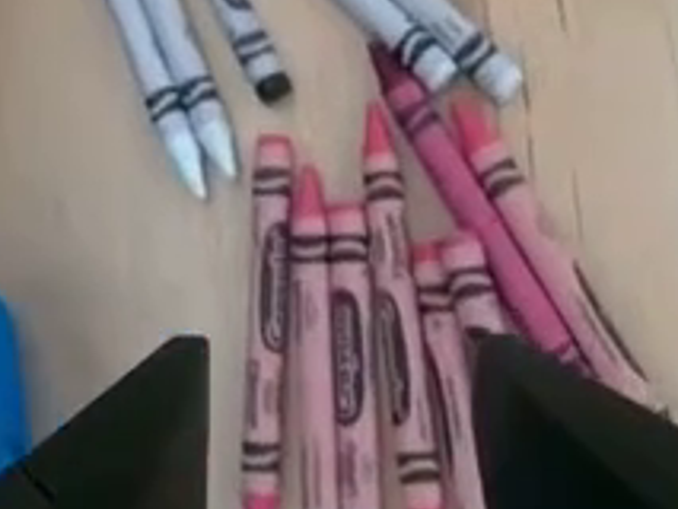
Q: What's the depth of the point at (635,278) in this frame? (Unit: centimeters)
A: 22.6
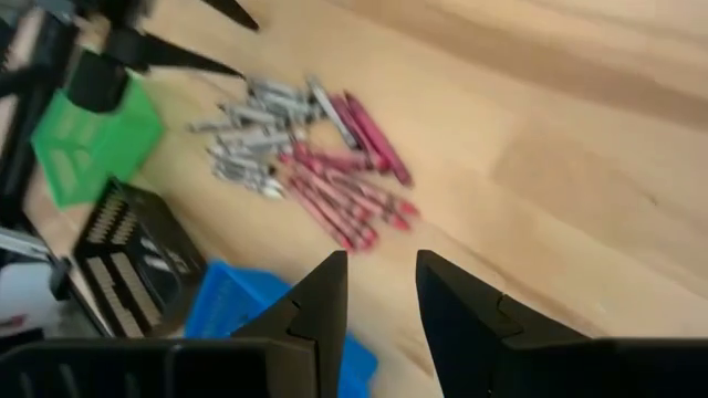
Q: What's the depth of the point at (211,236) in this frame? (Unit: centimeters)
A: 36.1
